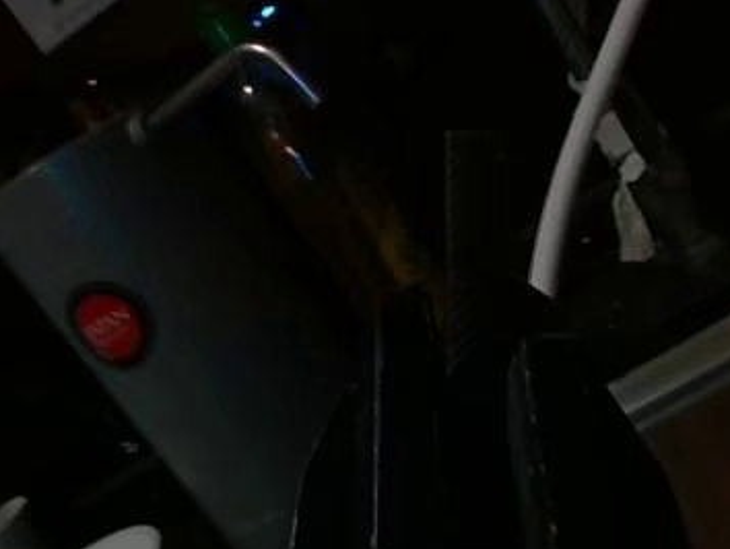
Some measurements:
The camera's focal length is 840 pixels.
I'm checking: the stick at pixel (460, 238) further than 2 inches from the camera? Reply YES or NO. YES.
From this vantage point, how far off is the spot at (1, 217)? 16.7 inches.
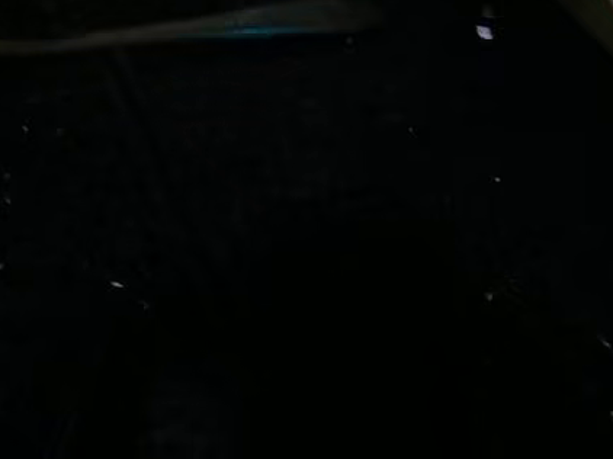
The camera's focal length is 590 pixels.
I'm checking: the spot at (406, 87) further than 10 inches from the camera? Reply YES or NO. NO.
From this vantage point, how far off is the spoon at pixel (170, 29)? 7.1 inches.
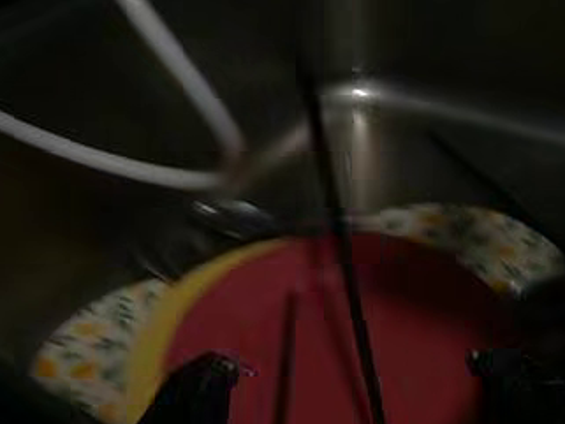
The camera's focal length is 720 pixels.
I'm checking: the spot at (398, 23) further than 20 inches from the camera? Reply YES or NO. YES.
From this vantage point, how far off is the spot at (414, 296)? 18.5 inches.
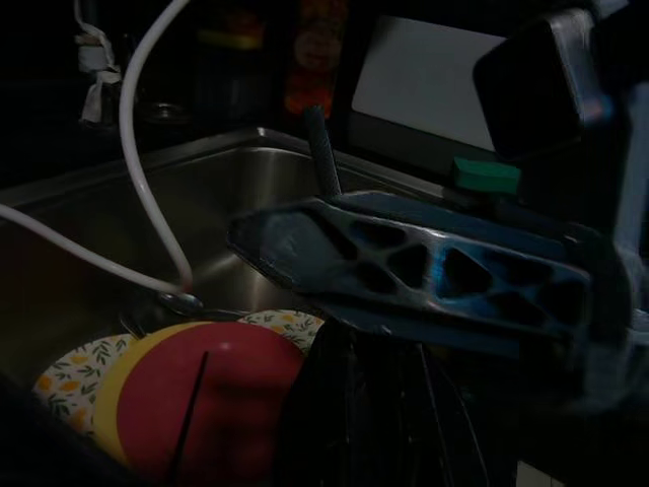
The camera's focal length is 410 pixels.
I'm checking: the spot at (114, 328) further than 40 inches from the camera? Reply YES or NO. NO.
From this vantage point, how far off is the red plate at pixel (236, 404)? 18.0 inches.
